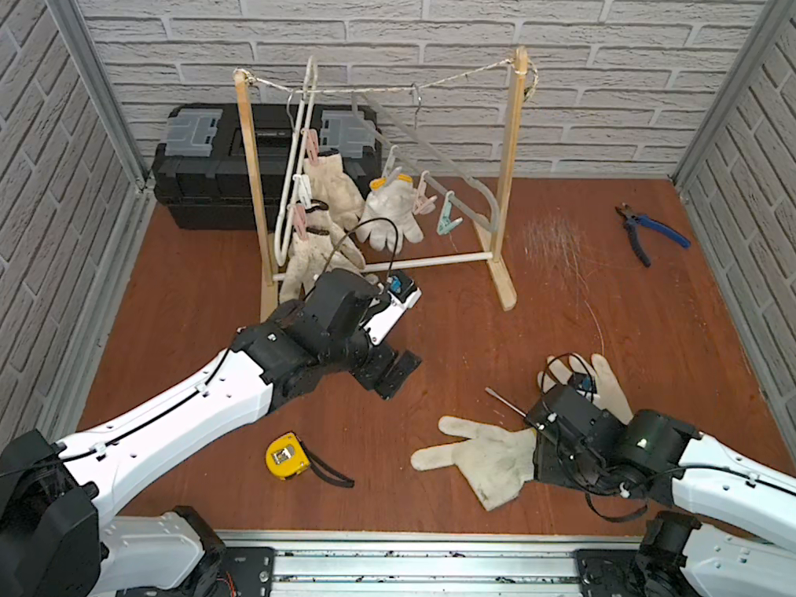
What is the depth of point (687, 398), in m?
0.92
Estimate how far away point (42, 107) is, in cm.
91.9
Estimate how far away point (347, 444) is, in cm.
88.1
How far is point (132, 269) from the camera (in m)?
1.08
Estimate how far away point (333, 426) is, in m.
0.88
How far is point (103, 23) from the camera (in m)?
1.01
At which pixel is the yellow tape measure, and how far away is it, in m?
(287, 455), 0.833 m
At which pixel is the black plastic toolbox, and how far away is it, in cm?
(199, 176), 100.5 cm
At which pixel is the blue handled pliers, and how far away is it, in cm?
(633, 221), 114.7 cm
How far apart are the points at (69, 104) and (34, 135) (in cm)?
12.9
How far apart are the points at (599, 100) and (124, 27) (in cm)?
89.8
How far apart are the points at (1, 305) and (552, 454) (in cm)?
79.5
